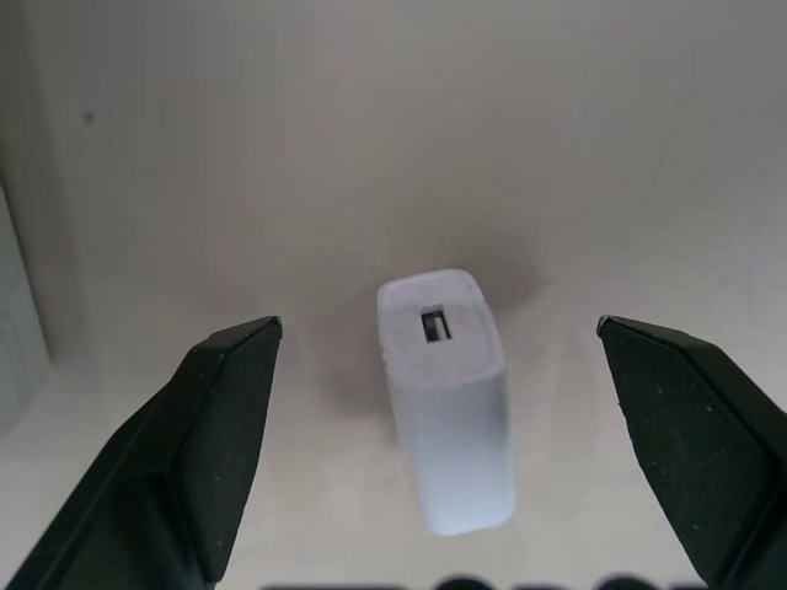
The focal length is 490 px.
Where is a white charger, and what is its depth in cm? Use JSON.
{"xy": [444, 400], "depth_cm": 8.5}
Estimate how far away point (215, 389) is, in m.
0.07
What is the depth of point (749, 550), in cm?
6.3
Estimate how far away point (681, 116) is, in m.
0.09
